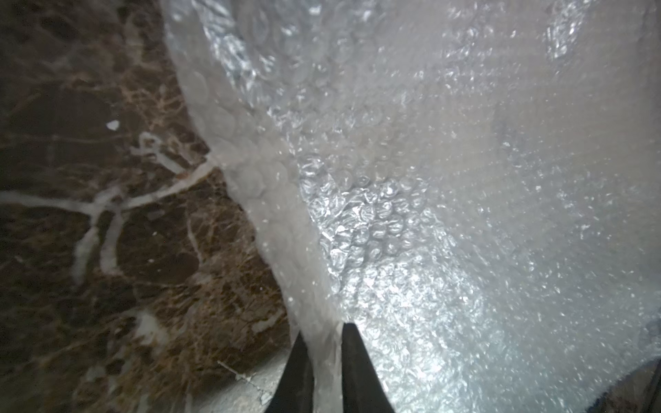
Q1. What distance separates the point at (131,112) from the camera? I need it in inches. Use a full sentence.
A1. The image puts the point at (131,112) at a depth of 3.7 inches.

Q2. How far does the camera sit from the point at (414,316)? I need it in inches. Use a full sentence.
A2. Looking through the camera, the point at (414,316) is about 5.0 inches away.

Q3. In this picture, how far from the camera is the point at (169,96)? I need it in inches. Use a full sentence.
A3. Seen from the camera, the point at (169,96) lies at a depth of 3.9 inches.

